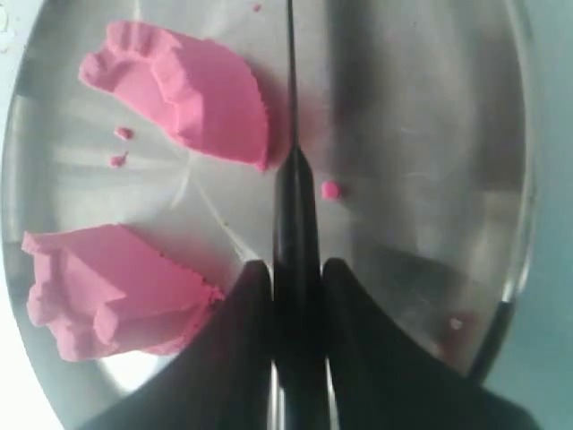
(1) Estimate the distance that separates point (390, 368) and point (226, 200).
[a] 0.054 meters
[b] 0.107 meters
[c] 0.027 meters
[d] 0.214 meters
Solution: b
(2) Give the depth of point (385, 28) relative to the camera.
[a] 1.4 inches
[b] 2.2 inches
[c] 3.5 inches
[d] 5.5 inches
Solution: d
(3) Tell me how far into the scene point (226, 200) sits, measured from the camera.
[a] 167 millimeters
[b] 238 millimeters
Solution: a
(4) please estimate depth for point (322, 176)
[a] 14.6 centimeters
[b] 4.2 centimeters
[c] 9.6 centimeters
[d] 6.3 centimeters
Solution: a
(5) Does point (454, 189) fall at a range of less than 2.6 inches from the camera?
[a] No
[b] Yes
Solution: a
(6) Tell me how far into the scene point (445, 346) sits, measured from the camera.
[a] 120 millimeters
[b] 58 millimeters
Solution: a
